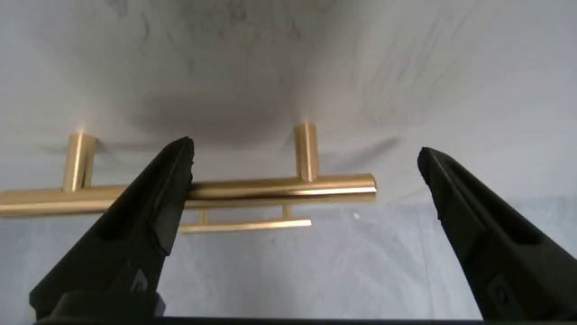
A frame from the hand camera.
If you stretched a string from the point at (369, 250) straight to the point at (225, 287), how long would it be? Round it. About 10 inches apart.
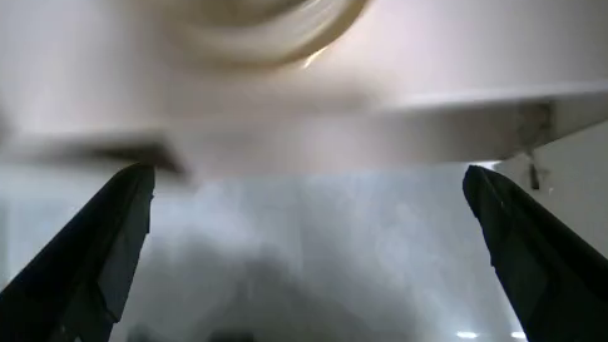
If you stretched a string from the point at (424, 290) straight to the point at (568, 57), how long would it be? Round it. About 19 inches apart.
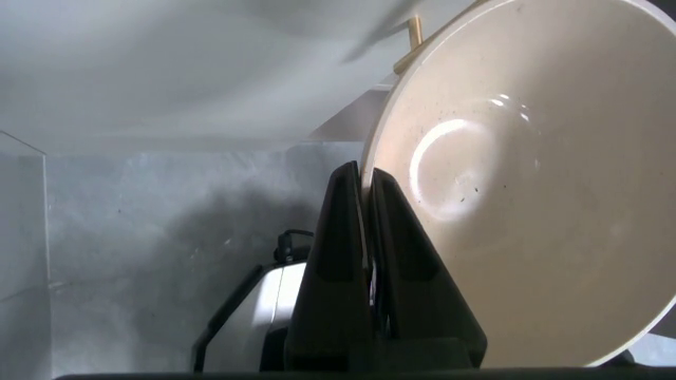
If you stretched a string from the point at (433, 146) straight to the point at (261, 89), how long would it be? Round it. About 11 inches apart.
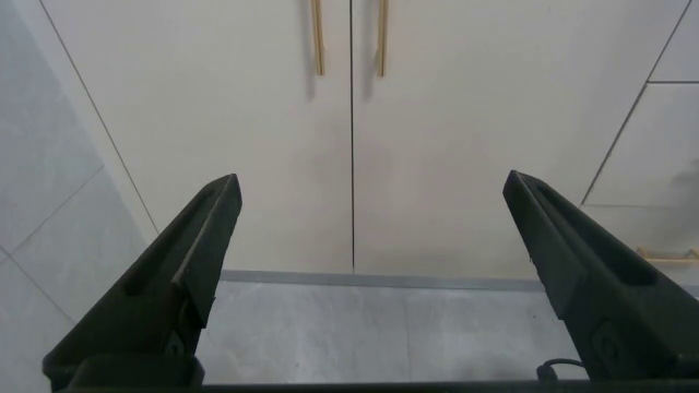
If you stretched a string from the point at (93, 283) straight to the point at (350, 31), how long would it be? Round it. About 24 inches apart.
